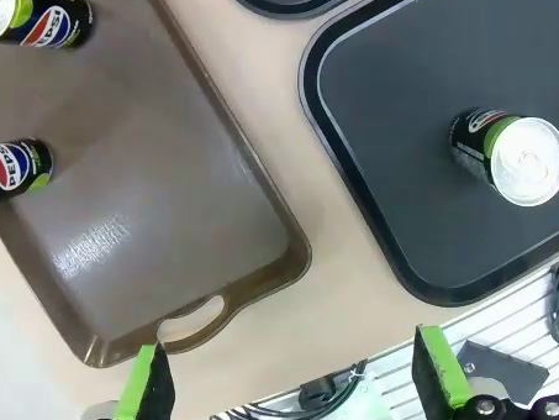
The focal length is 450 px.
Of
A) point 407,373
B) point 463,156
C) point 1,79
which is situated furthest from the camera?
point 407,373

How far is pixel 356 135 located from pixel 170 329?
25.7cm

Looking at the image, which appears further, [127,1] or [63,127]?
[63,127]

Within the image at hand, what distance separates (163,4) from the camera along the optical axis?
1.138ft

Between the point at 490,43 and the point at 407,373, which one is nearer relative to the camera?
the point at 490,43

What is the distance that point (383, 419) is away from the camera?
586 mm

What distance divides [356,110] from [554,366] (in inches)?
19.33

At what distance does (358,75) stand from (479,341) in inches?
15.85

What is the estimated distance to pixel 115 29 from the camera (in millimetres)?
360

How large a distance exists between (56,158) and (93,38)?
123 mm

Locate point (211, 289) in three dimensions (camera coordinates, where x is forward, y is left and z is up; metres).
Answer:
(0.411, 0.063, -0.074)

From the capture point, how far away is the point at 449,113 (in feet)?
1.112

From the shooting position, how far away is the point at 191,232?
0.399 meters

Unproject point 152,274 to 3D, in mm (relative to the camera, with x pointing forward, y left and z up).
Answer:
(418, 123, -63)

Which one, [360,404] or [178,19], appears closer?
[178,19]

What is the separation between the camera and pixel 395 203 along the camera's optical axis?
36.4 centimetres

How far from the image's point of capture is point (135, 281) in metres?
0.423

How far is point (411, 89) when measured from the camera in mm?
339

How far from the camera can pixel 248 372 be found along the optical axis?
0.432 meters

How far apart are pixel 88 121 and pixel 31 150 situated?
2.38 inches

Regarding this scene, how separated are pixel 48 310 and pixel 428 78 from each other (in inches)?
17.08

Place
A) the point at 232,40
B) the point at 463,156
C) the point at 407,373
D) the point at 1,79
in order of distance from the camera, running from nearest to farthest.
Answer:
the point at 463,156 → the point at 232,40 → the point at 1,79 → the point at 407,373

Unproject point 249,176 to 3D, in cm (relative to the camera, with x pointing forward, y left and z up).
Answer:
(37.7, 2.5, 2.9)
